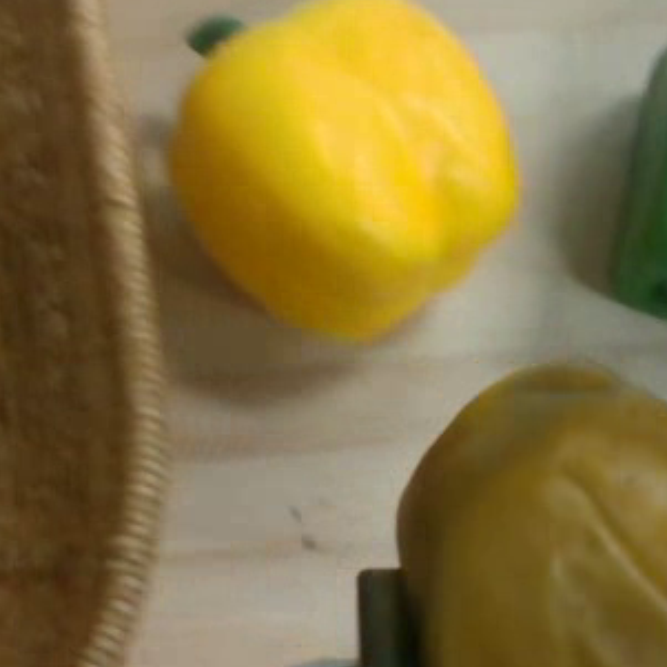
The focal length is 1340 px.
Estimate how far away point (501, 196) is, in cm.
32.1
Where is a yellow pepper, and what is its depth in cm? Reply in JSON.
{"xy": [344, 171], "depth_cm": 30.4}
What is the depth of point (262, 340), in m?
0.356
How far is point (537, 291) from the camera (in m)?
0.365
